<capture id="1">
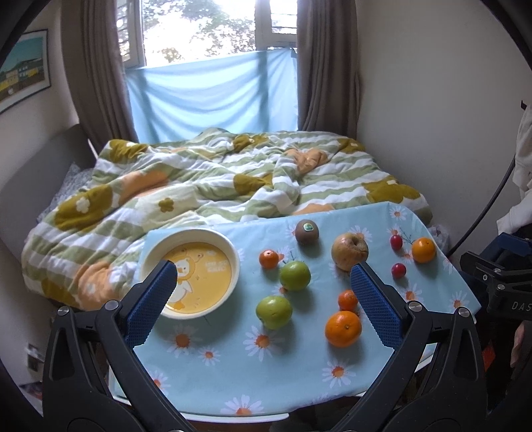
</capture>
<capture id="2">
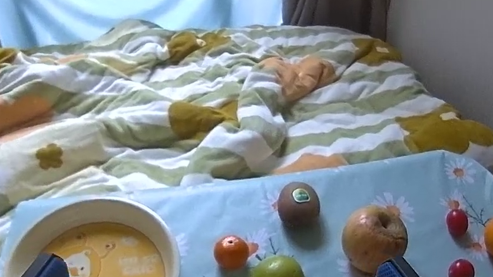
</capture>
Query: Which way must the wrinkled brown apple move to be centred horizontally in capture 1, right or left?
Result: Left.
